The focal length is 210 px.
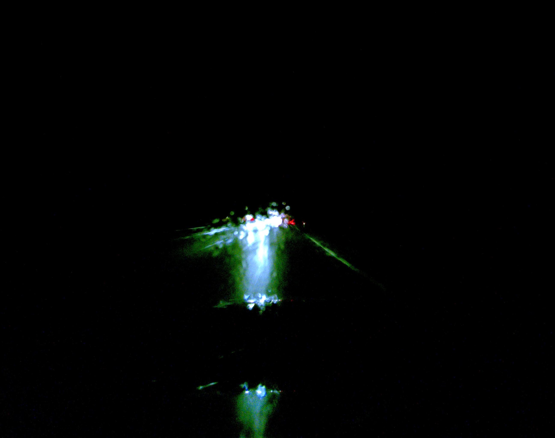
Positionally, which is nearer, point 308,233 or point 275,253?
point 275,253

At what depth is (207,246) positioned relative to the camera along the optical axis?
458 inches

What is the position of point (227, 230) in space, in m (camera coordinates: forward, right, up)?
(24.62, -6.39, -1.53)

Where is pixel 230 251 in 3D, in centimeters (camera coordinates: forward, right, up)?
(916, -226, -146)

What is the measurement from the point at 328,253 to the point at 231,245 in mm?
5463

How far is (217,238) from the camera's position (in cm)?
1771

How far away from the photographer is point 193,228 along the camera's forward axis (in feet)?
57.8

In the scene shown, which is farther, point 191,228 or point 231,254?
point 191,228

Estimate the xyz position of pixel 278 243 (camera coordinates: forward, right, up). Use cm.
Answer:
(1182, -19, -142)

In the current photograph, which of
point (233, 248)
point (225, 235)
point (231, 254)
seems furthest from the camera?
point (225, 235)

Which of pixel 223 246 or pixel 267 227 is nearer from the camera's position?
pixel 223 246

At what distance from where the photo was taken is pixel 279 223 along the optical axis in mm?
28793

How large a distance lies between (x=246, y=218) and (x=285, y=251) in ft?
127

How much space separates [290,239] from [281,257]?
21.3 feet

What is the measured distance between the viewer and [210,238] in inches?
648

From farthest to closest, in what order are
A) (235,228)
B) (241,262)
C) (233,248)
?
(235,228)
(233,248)
(241,262)

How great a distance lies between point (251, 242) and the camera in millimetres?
12654

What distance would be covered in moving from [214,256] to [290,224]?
2104 centimetres

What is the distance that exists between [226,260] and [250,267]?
1264 mm

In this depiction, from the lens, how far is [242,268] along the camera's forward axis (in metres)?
6.27

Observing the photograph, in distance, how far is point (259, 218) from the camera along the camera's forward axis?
28.5 metres

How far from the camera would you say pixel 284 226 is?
28.8 metres

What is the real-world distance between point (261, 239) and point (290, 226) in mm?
15161
